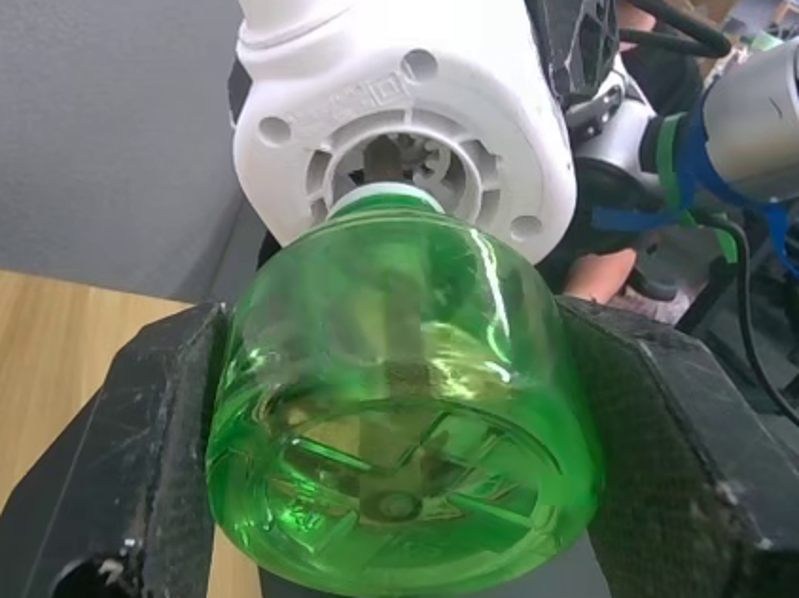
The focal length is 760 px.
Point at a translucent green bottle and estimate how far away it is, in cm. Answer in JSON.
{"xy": [402, 451], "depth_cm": 8.0}
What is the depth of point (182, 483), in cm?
7.2
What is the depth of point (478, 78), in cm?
11.1
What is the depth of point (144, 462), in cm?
6.5
